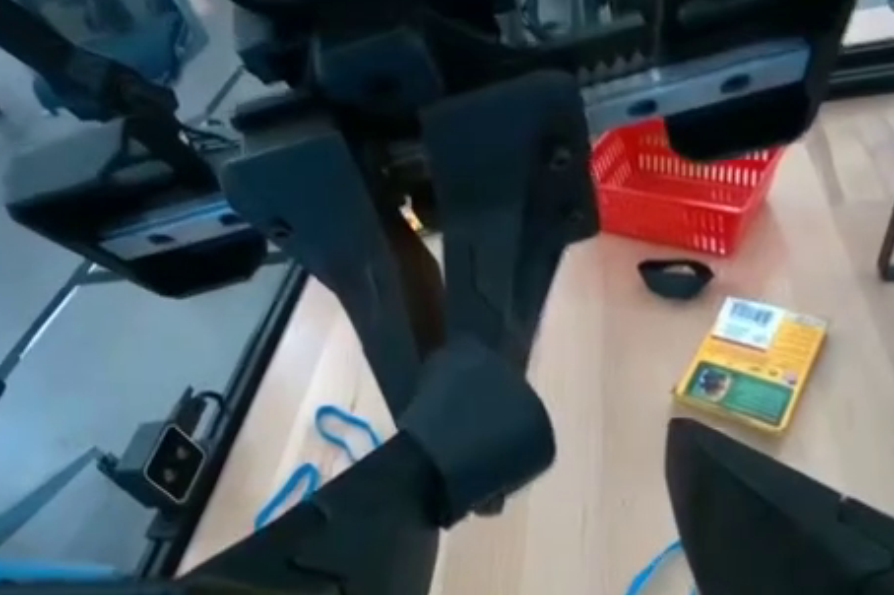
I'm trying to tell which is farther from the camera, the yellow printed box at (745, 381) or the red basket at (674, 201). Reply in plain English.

Comparing the red basket at (674, 201) and the yellow printed box at (745, 381), the more distant object is the red basket.

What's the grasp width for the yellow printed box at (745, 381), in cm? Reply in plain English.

A gripper closing on the yellow printed box at (745, 381) needs an opening of about 7.1 cm.

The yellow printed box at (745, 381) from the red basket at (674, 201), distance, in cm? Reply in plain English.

The distance of the yellow printed box at (745, 381) from the red basket at (674, 201) is about 15.8 cm.

